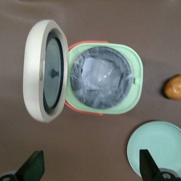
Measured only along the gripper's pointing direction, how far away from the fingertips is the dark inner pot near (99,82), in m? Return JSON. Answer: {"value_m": 0.21}
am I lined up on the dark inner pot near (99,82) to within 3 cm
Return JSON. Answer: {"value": false}
